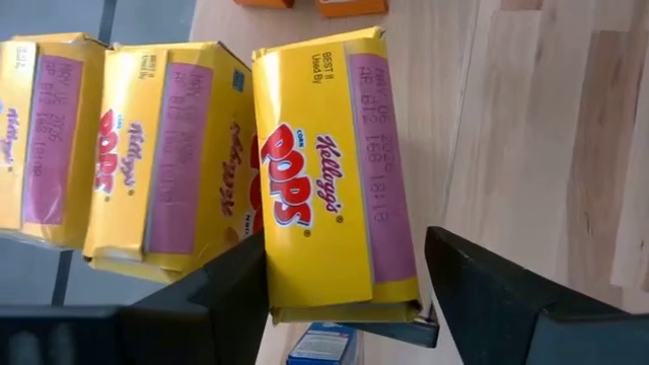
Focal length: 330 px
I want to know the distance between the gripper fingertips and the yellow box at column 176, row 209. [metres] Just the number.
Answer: 0.058
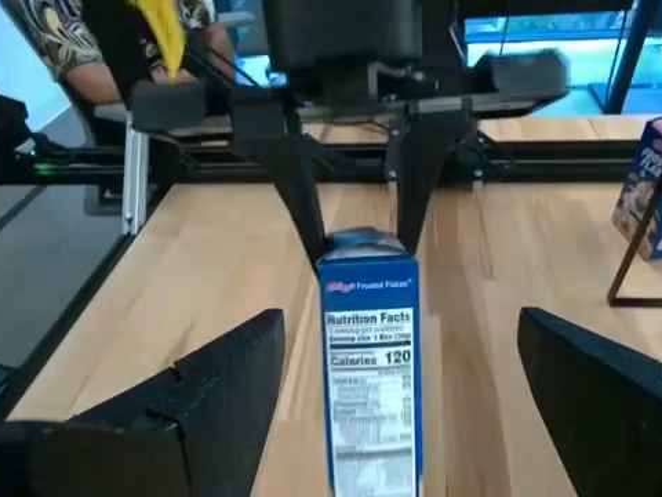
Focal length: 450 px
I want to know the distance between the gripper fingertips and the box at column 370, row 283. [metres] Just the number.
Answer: 0.070
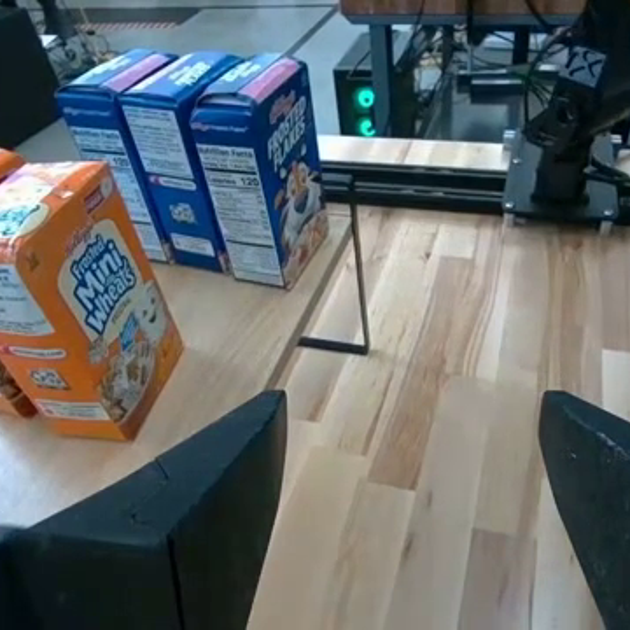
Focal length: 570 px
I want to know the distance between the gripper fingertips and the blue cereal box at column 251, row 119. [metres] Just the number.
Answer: 0.231
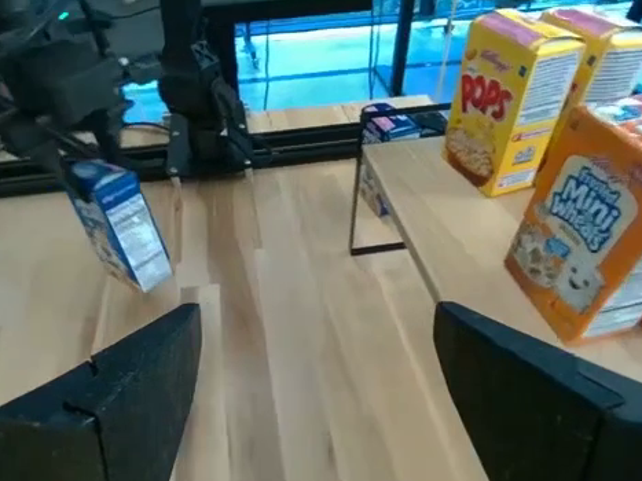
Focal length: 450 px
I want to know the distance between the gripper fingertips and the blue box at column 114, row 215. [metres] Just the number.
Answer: 0.326
